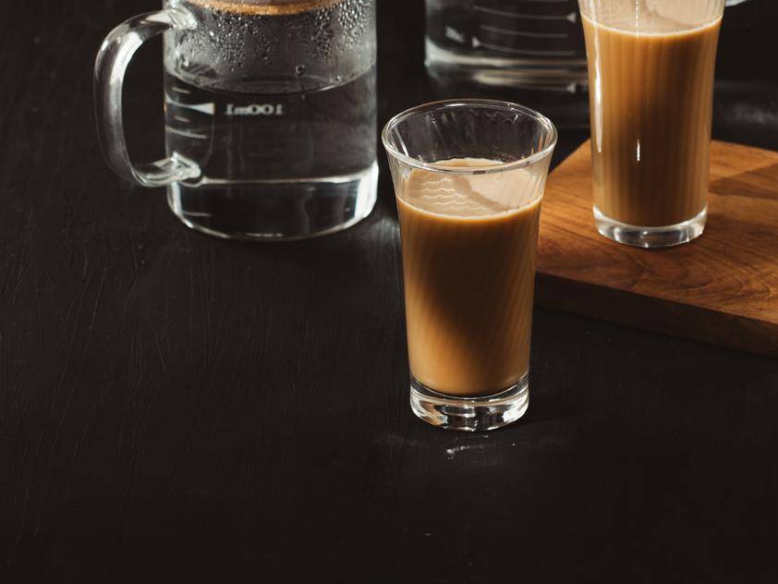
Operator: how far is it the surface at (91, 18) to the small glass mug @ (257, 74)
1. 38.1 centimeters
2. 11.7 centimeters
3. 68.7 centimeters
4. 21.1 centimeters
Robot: 4
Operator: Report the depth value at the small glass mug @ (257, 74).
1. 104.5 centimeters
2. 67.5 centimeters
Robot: 1
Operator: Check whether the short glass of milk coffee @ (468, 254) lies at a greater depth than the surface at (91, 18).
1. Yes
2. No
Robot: 2
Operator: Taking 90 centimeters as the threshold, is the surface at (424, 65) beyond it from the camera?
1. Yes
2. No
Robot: 1
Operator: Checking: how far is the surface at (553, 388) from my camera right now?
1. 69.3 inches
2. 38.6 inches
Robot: 2
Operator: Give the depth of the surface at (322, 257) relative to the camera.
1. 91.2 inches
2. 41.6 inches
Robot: 2
